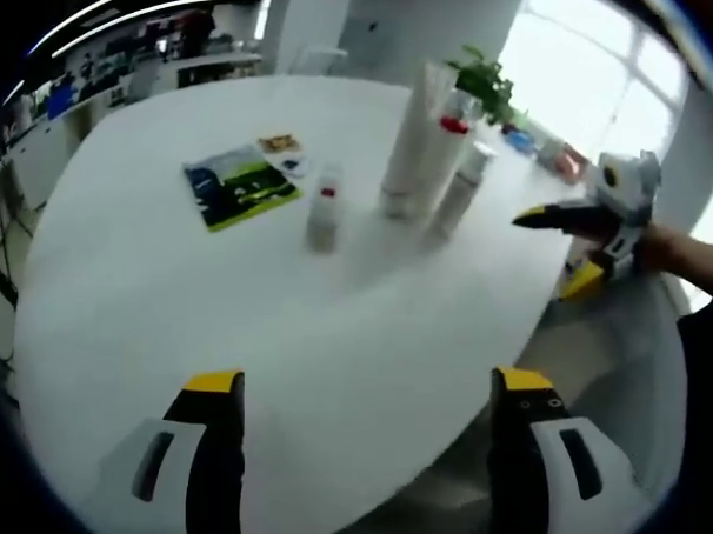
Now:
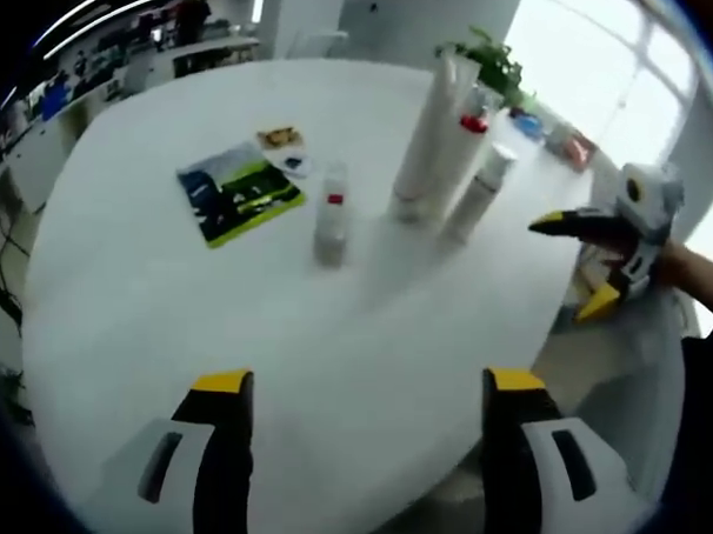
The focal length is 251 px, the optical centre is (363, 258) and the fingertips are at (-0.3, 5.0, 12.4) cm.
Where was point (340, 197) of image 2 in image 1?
[332, 191]
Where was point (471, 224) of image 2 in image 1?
[455, 219]
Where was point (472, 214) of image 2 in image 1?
[456, 210]
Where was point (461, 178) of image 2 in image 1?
[445, 177]
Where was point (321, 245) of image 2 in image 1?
[314, 230]
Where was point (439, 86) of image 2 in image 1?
[420, 89]
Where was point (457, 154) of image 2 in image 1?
[440, 154]
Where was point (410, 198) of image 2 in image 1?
[397, 192]
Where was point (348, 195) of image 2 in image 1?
[341, 190]
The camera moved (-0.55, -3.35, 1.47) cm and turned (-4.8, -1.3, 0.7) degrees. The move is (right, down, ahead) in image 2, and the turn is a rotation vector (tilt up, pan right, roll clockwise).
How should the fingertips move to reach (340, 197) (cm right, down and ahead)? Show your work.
Same point in image 1: (332, 191)
Lens distortion: small
Without the rotation = (332, 191) rotated by (4.8, 1.3, -0.7) degrees = (336, 168)
Parallax in y = 168 - 197 = -29 px
Pixels from centre = 168 - 258 = -90 px
Depth = (focal length * move down - pixels from centre * move ahead) / parallax = (251 * (-3.35) - (-90) * 1.47) / (-29) = (-840.85 - (-132.3)) / (-29) = -708.55 / (-29) = 24.4 cm
Right of the camera ~ -2.3 cm
Down from the camera ~ -6.1 cm
Offset = (right, down, depth) - fingertips = (-2.3, -6.1, 24.4) - (-0.3, 5.0, 12.4) = (-2.0, -11.1, 12.0) cm
Is that point where the fingertips would close? no
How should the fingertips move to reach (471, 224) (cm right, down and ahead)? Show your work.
Same point in image 1: (455, 219)
Lens distortion: small
Without the rotation = (455, 219) rotated by (4.8, 1.3, -0.7) degrees = (463, 195)
Parallax in y = 195 - 224 = -29 px
Pixels from centre = 195 - 258 = -63 px
Depth = (focal length * move down - pixels from centre * move ahead) / parallax = (251 * (-3.35) - (-63) * 1.47) / (-29) = (-840.85 - (-92.61)) / (-29) = -748.24 / (-29) = 25.8 cm
Right of the camera ~ 11.9 cm
Down from the camera ~ -3.9 cm
Offset = (right, down, depth) - fingertips = (11.9, -3.9, 25.8) - (-0.3, 5.0, 12.4) = (12.2, -8.9, 13.4) cm
Is that point where the fingertips would close? no
